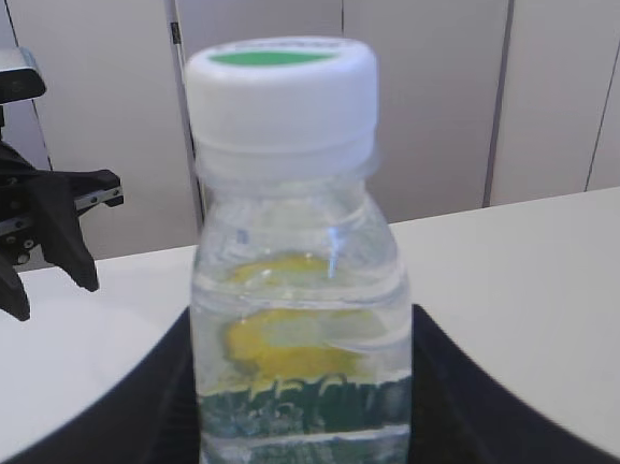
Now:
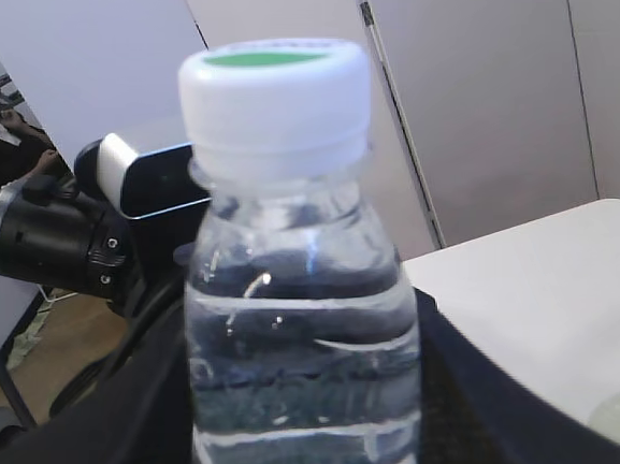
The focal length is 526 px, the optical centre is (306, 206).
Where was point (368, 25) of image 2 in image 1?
[175, 43]
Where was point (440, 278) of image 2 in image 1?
[183, 268]
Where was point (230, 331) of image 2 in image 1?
moved
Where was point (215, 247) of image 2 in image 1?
moved
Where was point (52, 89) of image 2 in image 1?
out of view
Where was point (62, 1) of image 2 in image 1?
out of view
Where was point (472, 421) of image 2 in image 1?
on the gripper
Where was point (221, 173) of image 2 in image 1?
moved
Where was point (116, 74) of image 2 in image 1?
out of view
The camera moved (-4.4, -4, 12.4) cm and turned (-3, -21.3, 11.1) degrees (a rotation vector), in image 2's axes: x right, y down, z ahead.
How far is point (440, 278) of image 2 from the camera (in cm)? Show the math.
In image 1: (183, 268)
Lens distortion: small
With the camera's turn undone = (183, 268) rotated by (3, 21.3, -11.1) degrees = (392, 243)
Disparity in x = 392 - 440 = -48 px
Pixels from centre = 392 - 306 = 86 px
Depth = (focal length × move right - pixels from centre × move ahead) / disparity = (526 × (-4.4) - 86 × 12.4) / (-48) = (-2314.4 - 1066.4) / (-48) = -3380.8 / (-48) = 70.4 cm
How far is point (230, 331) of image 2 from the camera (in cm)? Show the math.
In image 1: it moved, so can't triangulate
Depth ≈ 9.1 cm
